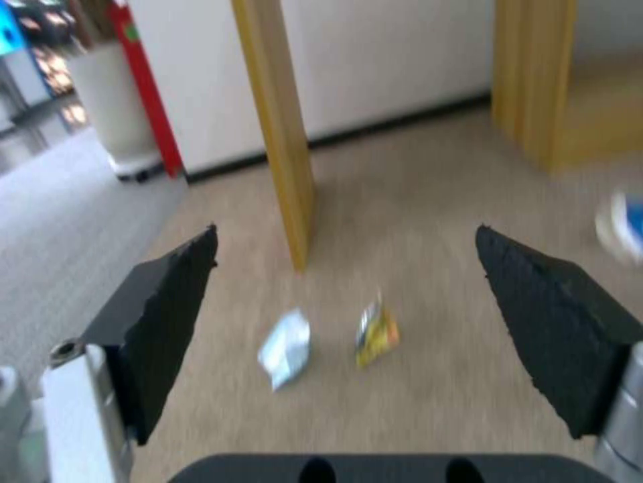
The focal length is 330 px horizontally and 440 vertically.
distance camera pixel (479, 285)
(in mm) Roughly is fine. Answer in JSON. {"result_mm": 615}
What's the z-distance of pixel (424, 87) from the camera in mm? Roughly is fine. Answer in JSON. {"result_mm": 1199}
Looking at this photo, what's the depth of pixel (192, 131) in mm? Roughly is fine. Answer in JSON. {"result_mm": 1302}
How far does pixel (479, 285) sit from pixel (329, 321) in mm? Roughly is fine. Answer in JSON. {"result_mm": 294}
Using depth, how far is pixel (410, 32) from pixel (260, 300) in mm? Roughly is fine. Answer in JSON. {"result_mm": 891}
